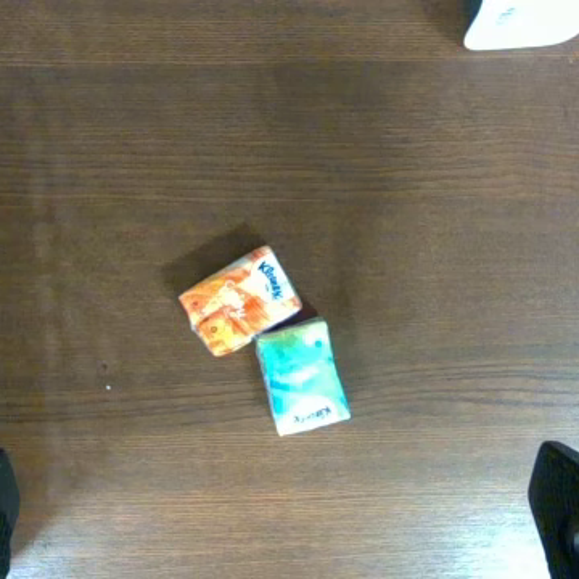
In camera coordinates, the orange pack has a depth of 373 mm.
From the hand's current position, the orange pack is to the left.
